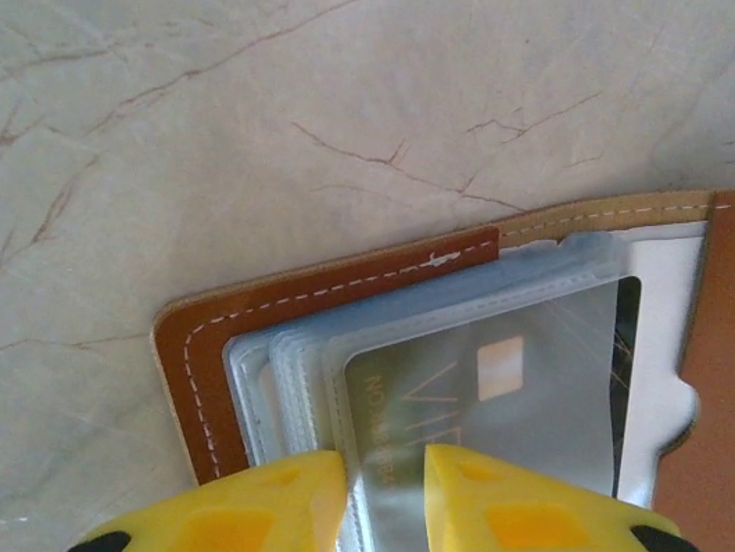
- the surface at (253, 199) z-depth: 7.7 centimeters
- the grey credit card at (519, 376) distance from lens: 9.2 centimeters
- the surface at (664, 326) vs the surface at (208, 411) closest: the surface at (208, 411)
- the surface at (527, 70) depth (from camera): 8.6 centimeters
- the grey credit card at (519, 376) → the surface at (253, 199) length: 5.2 centimeters
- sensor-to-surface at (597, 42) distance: 8.9 centimeters
